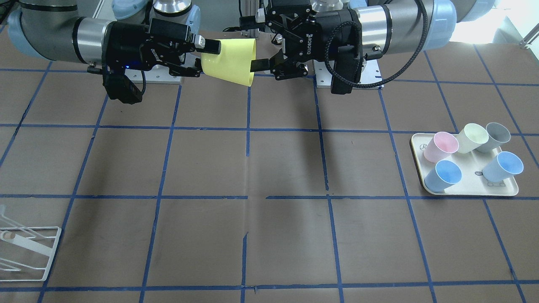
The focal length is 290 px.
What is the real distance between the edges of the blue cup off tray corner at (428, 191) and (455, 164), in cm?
10.5
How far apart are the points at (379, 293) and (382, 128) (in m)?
0.519
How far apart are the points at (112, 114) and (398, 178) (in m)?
0.946
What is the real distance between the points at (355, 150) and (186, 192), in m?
0.540
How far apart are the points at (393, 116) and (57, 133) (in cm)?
111.5
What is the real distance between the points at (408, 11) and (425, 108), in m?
0.712
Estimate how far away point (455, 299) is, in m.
0.743
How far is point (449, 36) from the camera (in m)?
0.449
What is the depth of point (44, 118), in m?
0.953
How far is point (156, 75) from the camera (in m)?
1.047
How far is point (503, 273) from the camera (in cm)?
77.8
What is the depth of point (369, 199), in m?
0.866
